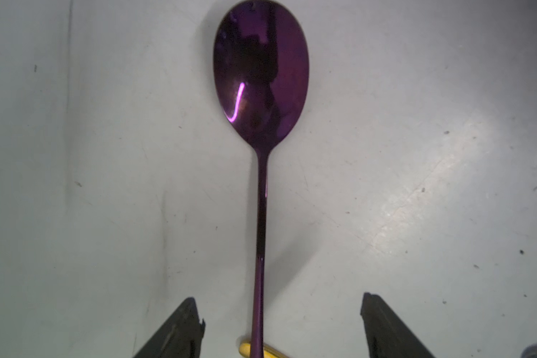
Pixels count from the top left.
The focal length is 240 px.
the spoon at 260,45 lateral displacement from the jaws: 0.6cm to the left.
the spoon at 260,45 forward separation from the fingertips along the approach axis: 4.5cm.
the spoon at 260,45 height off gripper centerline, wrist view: 8.5cm up.
